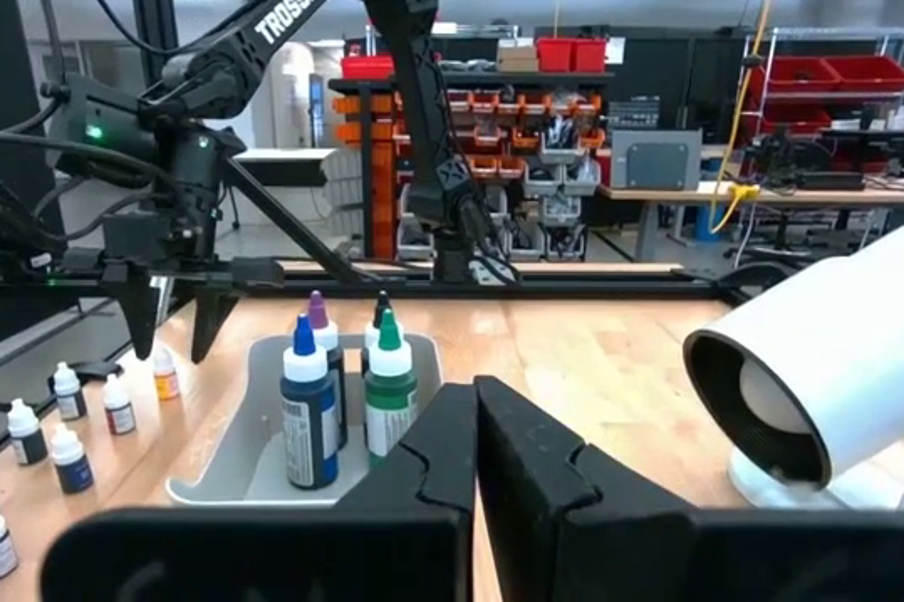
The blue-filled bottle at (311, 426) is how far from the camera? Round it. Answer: 35 cm
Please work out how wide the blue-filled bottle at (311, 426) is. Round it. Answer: 3 cm
